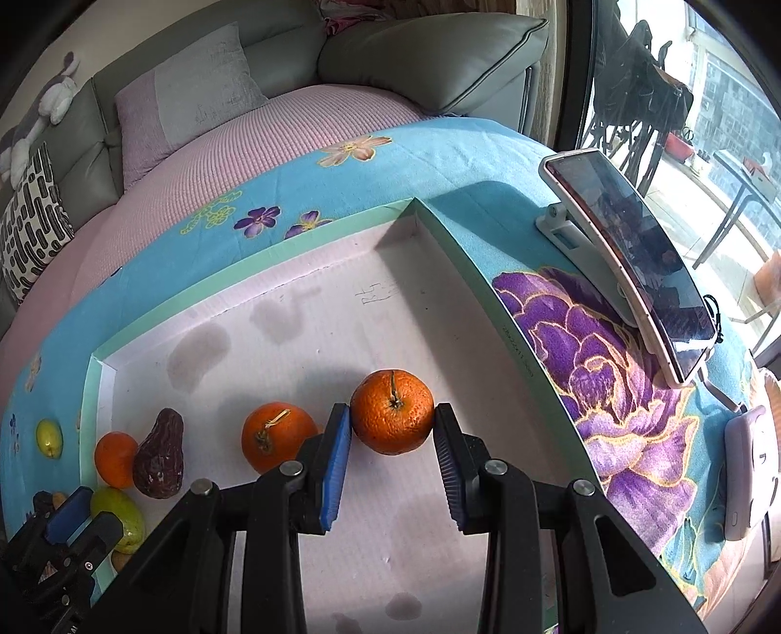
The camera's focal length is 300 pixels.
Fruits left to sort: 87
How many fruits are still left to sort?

87 fruits

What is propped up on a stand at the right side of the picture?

A smartphone

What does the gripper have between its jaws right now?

It is holding a small orange citrus fruit.

Depth to the orange located at (392, 412), please. (in millimeters) Roughly is fine.

Somewhere near 110 mm.

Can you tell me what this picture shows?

A gripper works over a shallow pale box with fruit in it, set on a blue floral cloth near a grey sofa and a bright window.

Planning a pinch grasp on the orange located at (392, 412): how wide is it (millimeters)? Roughly is fine.

Something like 32 mm.

